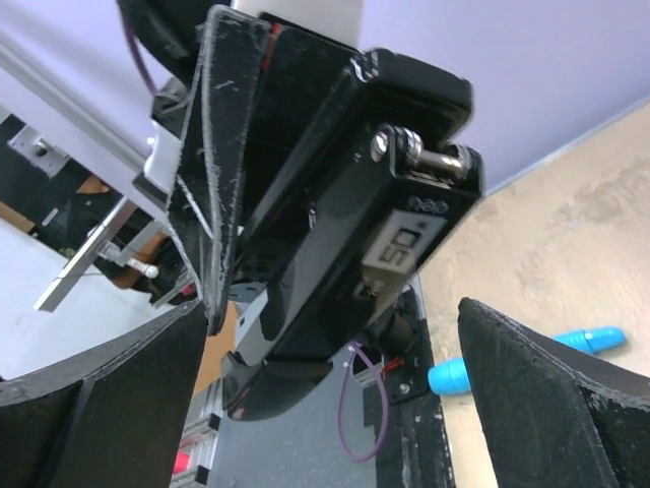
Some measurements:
foreground pick, the spot at 102,305 vs the spot at 391,374: the spot at 391,374
foreground pick, the spot at 145,391 vs the spot at 270,74: the spot at 145,391
foreground pick, the spot at 445,452 vs the spot at 40,345: the spot at 445,452
the spot at 102,305–the spot at 40,345 distance: 416 mm
range the spot at 391,374 to the spot at 83,315: 2569 mm
the spot at 83,315 depth (from camera): 2696 mm
the spot at 270,74–the spot at 445,452 distance: 521 mm
